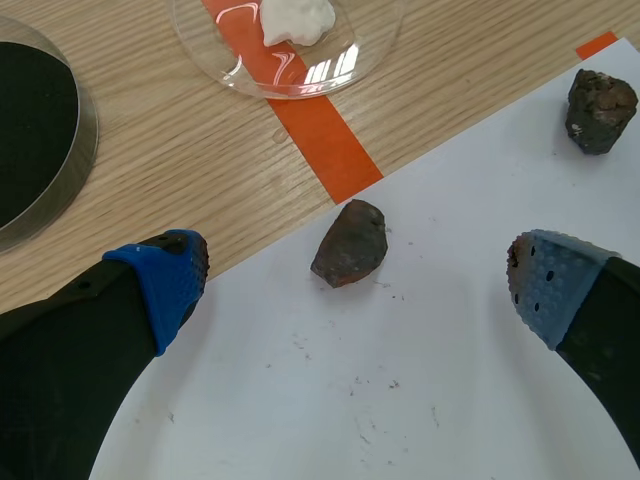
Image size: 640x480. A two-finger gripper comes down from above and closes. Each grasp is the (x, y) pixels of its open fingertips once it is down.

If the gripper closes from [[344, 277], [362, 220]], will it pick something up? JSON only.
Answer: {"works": false, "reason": "too_narrow"}

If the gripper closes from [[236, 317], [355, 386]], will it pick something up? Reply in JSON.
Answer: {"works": false, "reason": "misses"}

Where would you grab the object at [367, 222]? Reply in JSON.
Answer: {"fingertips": [[298, 219], [410, 282]]}

